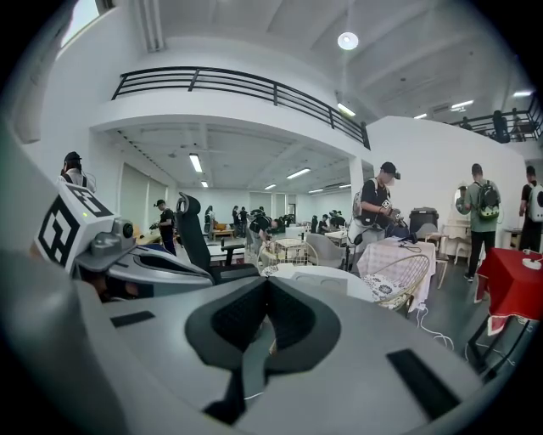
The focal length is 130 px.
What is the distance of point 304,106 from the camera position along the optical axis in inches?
87.77

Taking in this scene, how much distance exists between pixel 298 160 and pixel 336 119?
1.57m

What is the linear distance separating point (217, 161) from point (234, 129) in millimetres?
1725

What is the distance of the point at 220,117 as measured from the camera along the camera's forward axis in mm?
1490

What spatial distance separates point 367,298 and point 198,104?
2.52 metres

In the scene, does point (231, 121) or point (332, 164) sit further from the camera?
point (332, 164)

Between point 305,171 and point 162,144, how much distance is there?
3.88 m

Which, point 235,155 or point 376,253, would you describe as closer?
point 376,253

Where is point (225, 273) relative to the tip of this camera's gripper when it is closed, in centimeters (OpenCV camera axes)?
(-26.9, 30.4, 62.0)

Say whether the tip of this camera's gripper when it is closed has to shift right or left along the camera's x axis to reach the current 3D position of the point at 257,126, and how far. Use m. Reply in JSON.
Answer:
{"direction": "left", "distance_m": 0.188}

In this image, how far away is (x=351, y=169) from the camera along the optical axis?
9.289 feet

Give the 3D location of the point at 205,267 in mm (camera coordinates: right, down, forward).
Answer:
(-499, 405, 896)

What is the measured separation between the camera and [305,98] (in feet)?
7.43

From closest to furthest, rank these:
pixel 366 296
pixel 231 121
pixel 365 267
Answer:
pixel 366 296, pixel 365 267, pixel 231 121

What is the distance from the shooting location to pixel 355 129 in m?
2.99

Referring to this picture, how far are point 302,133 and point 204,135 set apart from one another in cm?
176.0

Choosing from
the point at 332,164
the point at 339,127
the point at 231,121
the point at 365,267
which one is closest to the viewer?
the point at 365,267

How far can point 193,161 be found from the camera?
2725 millimetres

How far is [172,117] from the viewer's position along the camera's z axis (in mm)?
1272

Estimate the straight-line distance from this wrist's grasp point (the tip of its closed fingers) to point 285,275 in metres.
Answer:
0.61

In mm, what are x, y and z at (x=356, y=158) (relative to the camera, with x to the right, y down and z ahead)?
(2158, -1410, 2689)

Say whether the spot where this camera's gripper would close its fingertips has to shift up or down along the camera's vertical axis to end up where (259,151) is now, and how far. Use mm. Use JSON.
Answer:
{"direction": "up", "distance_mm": 1714}

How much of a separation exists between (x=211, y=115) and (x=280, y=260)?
8.159 feet

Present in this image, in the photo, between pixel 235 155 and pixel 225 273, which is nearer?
pixel 225 273

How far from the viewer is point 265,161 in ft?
12.51

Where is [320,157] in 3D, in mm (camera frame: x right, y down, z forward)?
(1452, -1663, 3394)

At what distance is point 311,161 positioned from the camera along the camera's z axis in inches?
147.42
